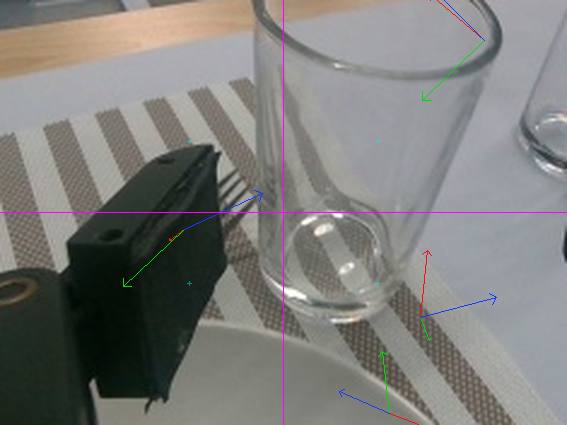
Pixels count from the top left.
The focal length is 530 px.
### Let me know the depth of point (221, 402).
17.0 cm

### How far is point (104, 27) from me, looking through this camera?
34.9 cm

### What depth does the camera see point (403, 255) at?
16.9 cm

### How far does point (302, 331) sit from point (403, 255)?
4.8 cm

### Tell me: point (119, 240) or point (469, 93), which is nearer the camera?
point (119, 240)

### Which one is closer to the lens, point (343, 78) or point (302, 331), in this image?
point (343, 78)

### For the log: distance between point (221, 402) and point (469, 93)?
11.9 cm

